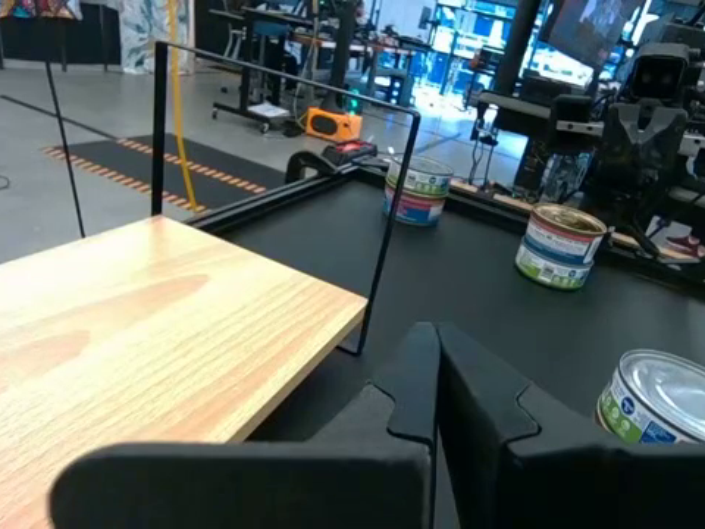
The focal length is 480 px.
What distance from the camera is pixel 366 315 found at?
1.127ft

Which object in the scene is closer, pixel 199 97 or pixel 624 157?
pixel 624 157

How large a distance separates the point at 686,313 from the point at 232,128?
4.037 m

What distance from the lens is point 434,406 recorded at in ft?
0.229

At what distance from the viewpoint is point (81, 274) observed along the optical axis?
12.02 inches

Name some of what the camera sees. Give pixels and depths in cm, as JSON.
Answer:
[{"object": "mat", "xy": [486, 321], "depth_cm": 43.3}]

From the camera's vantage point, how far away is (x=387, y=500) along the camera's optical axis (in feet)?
0.116

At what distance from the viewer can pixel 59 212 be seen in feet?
7.539

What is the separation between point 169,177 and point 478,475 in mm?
3095

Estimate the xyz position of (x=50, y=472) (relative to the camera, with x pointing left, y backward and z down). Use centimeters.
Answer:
(11.2, -18.3, 7.7)

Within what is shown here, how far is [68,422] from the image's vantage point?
0.204 metres

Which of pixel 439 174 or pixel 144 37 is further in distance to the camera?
pixel 144 37

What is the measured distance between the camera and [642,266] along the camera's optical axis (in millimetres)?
618

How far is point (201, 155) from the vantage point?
337.7 centimetres

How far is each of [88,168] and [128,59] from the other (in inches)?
101.12

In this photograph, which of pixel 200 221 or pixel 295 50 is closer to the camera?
pixel 200 221

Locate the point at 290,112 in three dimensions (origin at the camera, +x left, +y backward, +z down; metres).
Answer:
(0.535, -4.217, -1.327)

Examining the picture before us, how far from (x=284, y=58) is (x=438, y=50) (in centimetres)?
136.8
